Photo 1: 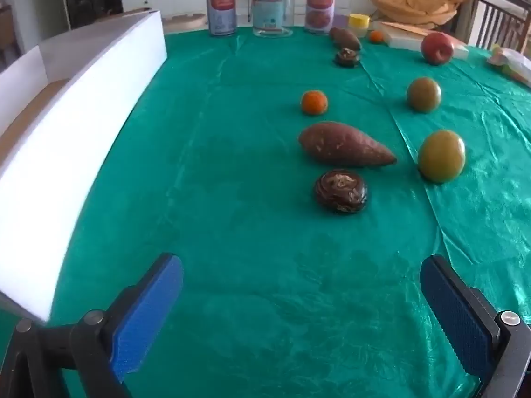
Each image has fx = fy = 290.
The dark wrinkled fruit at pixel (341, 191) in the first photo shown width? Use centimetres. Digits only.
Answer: 4.4
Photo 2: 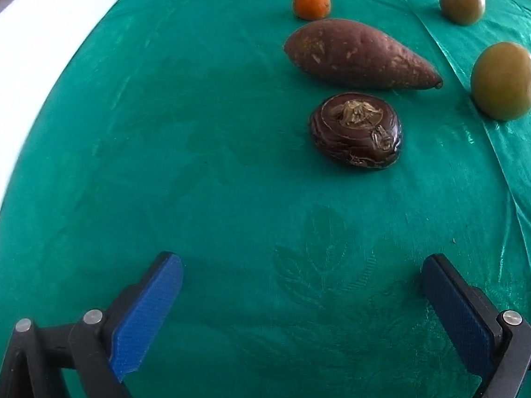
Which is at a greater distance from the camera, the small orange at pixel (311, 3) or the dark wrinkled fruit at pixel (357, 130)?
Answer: small orange
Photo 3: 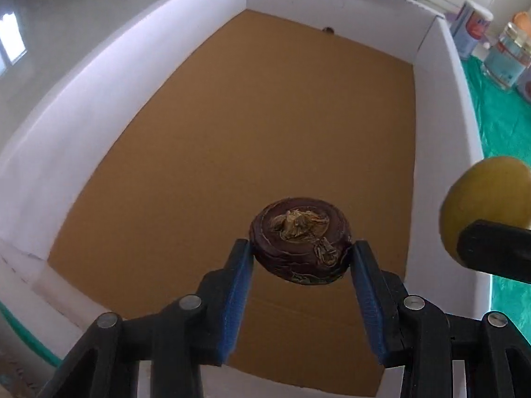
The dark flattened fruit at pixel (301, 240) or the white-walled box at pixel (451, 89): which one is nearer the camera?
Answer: dark flattened fruit
